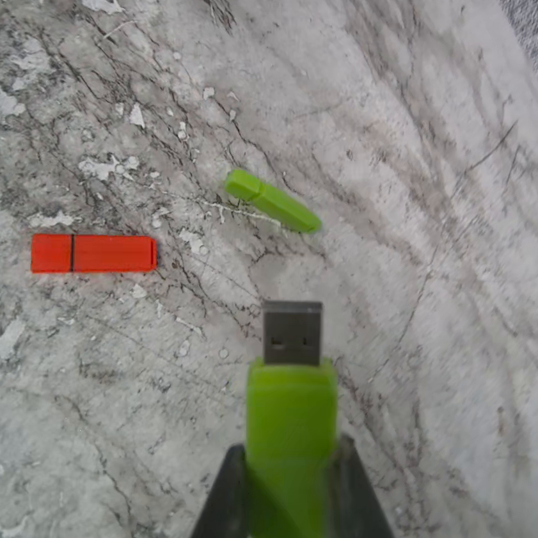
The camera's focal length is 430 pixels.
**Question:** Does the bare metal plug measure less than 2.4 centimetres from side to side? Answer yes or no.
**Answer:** Yes.

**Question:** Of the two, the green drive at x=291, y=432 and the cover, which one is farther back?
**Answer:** The cover.

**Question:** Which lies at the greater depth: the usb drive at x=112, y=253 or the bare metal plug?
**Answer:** The usb drive.

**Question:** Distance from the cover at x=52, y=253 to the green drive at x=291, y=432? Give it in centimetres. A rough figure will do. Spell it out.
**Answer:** Seventeen centimetres.

